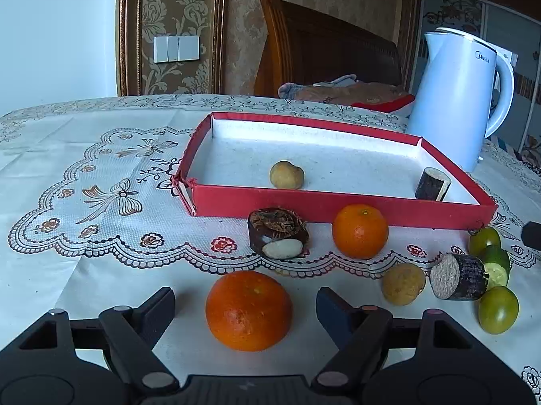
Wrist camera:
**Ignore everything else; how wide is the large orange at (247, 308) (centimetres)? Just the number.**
4.2

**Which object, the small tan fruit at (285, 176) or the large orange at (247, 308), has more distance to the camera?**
small tan fruit

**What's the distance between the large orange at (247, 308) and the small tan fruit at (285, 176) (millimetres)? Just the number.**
157

